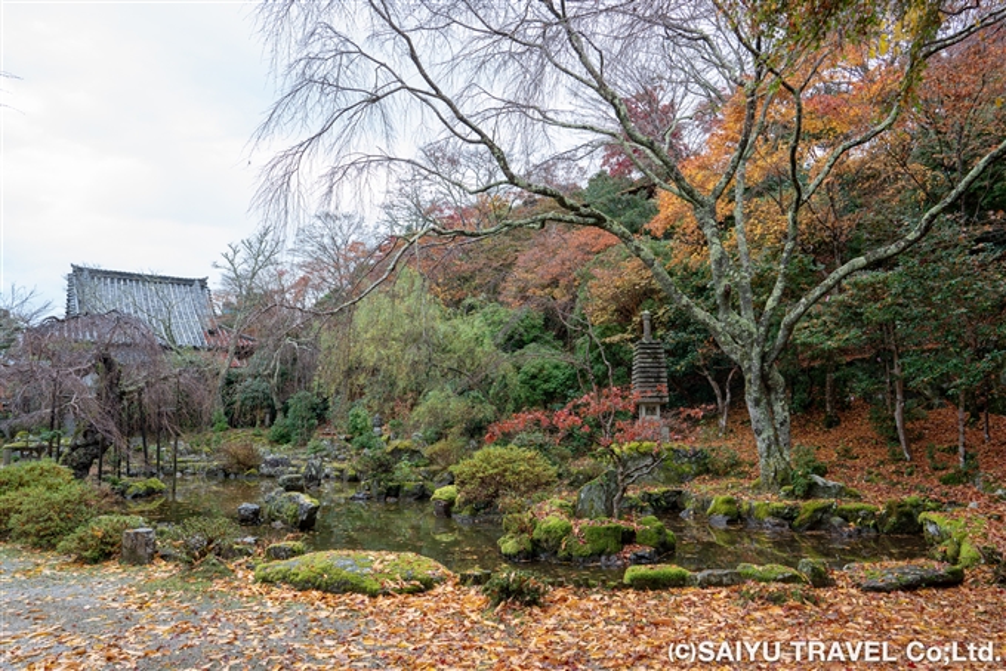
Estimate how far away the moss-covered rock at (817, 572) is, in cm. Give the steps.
Edge pixels: (804, 558), (829, 586)
Real size ~ 33.3 cm
Apparent size = sqrt((829 - 804)**2 + (586 - 558)**2) = 38 px
Focal length ~ 600 px
Distance = focal length * real size / apparent size = 600 * 33.3 / 38 = 525.8 cm
